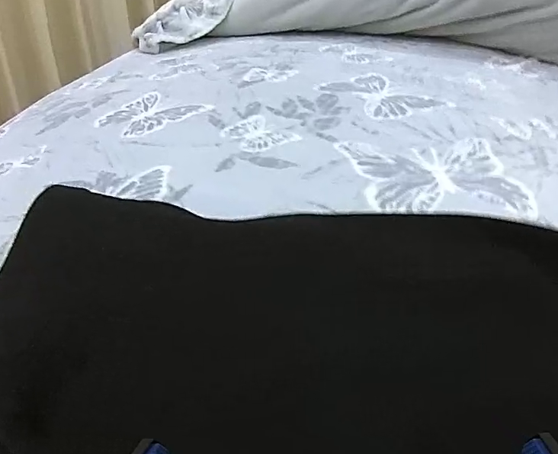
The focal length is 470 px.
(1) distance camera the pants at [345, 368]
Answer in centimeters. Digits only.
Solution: 17.4
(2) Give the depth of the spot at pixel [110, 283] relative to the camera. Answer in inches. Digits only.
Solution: 8.1
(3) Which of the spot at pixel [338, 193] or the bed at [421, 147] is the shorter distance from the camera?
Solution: spot at pixel [338, 193]
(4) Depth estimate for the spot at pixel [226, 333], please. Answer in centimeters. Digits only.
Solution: 17.8
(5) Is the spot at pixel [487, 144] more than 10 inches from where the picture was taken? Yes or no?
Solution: yes
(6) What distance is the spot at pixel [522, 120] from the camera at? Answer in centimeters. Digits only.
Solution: 44.1
